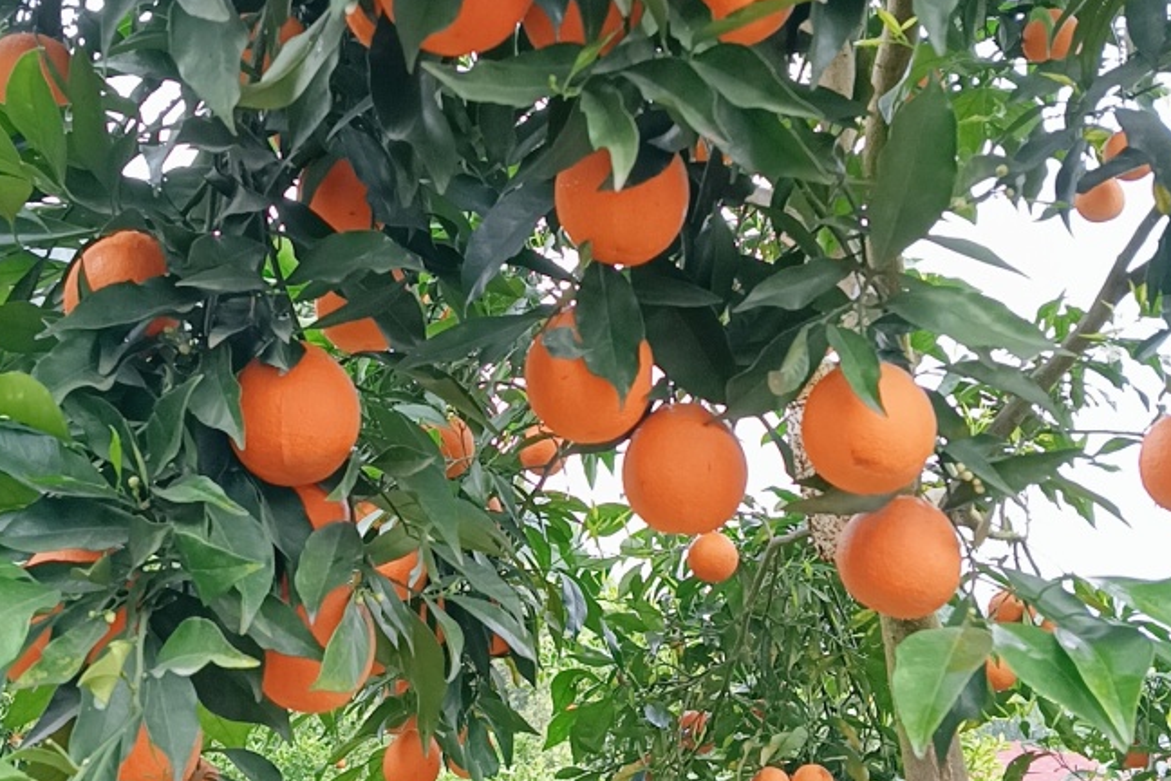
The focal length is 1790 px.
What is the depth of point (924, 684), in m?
0.84
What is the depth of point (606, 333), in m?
0.94
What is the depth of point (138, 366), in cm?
105.4
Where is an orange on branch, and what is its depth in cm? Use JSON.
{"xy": [297, 420], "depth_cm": 102.3}
